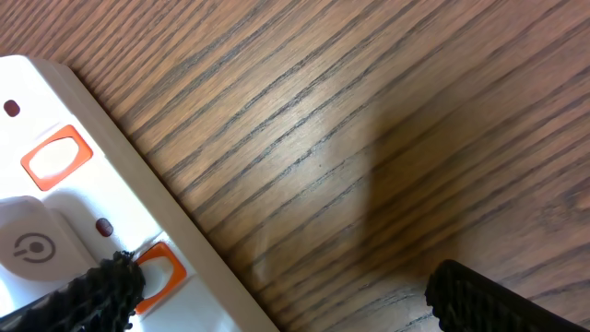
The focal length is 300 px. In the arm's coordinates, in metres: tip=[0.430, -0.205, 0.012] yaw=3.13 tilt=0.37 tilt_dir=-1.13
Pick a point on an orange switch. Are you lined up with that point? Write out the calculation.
Orange switch: at (159, 270)
Spot straight below the gripper: (300, 251)
Error right in the image ~ -0.045 m
Error up in the image ~ -0.003 m
Image right, in the arm's axes = (cos(yaw), sin(yaw)) = (cos(3.13), sin(3.13)) = (-1.000, 0.012)
Image up, in the arm's axes = (-sin(yaw), cos(yaw)) = (-0.012, -1.000)
Move = error right * image right + error up * image up = -0.045 * (-1.000, 0.012) + (-0.003) * (-0.012, -1.000) = (0.045, 0.002) m
New position = tip + move = (0.430, -0.205) + (0.045, 0.002) = (0.475, -0.203) m
Length of the move = sqrt(0.045**2 + 0.002**2) = 0.045 m
Lined up (within 0.02 m)? 0.045 >= 0.02, so no
